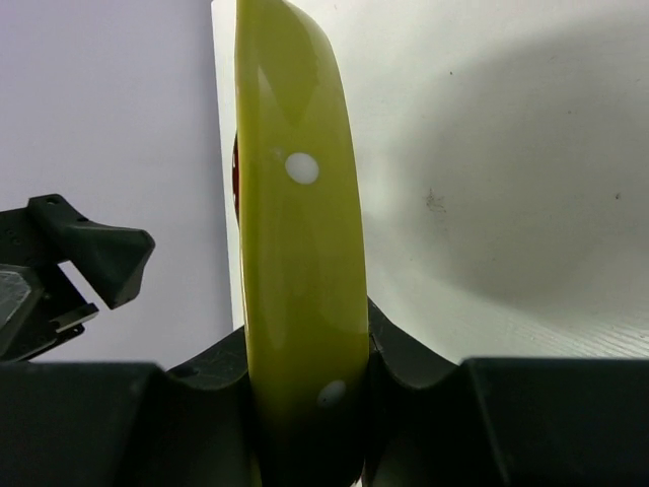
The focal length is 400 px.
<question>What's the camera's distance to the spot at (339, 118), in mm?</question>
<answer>87 mm</answer>
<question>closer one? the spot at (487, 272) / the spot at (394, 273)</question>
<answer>The spot at (487, 272)</answer>
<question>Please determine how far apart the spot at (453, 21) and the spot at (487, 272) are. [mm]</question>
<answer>149 mm</answer>
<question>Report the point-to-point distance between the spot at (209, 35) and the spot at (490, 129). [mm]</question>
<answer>582 mm</answer>
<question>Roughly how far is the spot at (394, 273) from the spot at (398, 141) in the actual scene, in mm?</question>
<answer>99 mm</answer>
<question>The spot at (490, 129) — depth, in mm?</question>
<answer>222 mm</answer>
